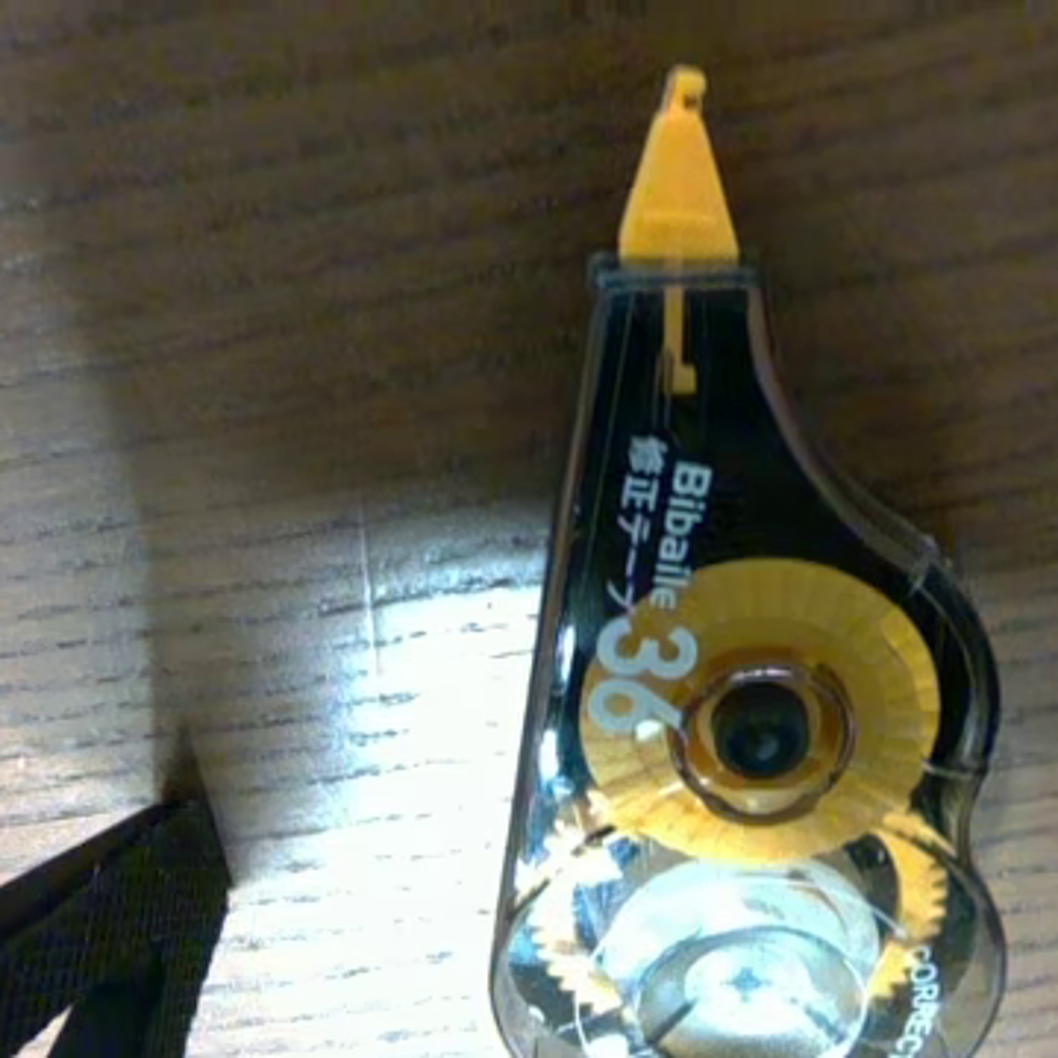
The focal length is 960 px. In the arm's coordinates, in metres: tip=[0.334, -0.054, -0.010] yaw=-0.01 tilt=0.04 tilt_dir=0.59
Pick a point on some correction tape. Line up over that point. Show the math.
Correction tape: pixel (739, 677)
Going straight down, the gripper lands at: (639, 874)
Gap right in the image ≈ 0.007 m
Gap up in the image ≈ 0.031 m
Image right, in the arm's axes = (cos(yaw), sin(yaw)) = (cos(-0.01), sin(-0.01)) = (1.000, -0.010)
Image up, in the arm's axes = (-sin(yaw), cos(yaw)) = (0.010, 1.000)
Move = gap right · image right + gap up · image up = 0.007 · (1.000, -0.010) + 0.031 · (0.010, 1.000) = (0.007, 0.031) m
Goal = tip + move = (0.334, -0.054) + (0.007, 0.031) = (0.341, -0.023) m
Distance to move = √(0.007² + 0.031²) = 0.032 m
Lined up before moving (within 0.02 m)? 0.032 ≥ 0.02, so no
